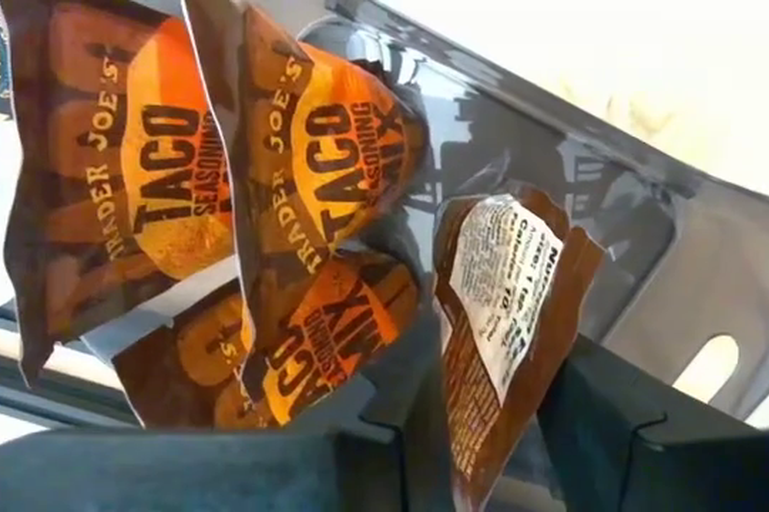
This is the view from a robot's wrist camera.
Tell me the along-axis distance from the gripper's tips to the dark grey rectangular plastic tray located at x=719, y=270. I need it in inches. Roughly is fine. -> Roughly 3 inches ahead of the tips.
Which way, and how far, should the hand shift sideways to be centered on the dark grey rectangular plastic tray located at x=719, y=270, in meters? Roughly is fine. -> I'd say 0.11 meters to the right.
